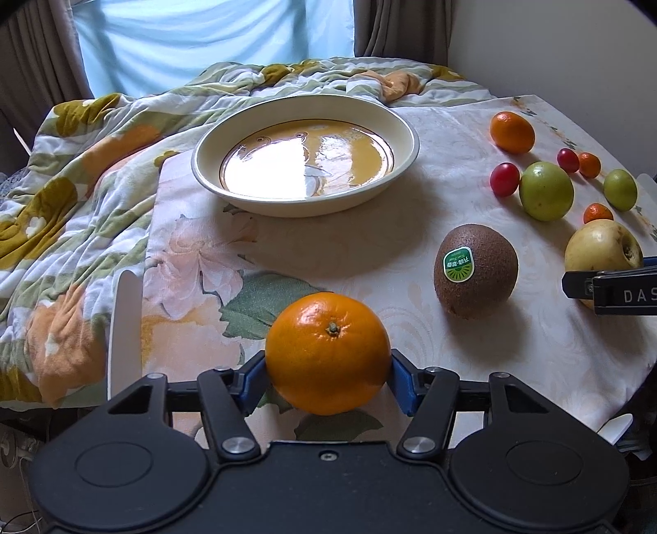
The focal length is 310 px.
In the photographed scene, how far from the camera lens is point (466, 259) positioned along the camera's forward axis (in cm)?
15.3

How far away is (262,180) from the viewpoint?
0.801ft

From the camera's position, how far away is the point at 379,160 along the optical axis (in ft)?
0.831

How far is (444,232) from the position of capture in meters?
0.213

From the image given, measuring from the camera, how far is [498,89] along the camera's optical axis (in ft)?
2.987

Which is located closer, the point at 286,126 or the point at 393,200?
the point at 393,200

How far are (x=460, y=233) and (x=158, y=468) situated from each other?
17.7cm

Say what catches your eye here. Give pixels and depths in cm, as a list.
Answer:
- plate [306, 154]: 26.4 cm
- floral cloth [329, 255]: 20.4 cm
- kiwi [475, 271]: 15.0 cm

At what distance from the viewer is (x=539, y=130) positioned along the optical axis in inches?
13.11

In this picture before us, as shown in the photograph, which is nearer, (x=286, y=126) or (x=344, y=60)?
(x=286, y=126)

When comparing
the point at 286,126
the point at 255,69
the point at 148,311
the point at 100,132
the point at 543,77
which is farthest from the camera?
the point at 255,69

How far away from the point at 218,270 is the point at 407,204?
15.0 centimetres

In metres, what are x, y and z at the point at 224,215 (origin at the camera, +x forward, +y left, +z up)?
(0.228, 0.082, 0.057)

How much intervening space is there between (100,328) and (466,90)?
3.875 ft

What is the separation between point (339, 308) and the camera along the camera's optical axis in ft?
0.414

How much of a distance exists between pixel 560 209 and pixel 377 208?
0.160 meters

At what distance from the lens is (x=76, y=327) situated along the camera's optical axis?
1.284 feet

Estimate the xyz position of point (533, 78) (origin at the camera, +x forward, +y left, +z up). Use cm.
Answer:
(71.8, -73.8, 75.1)
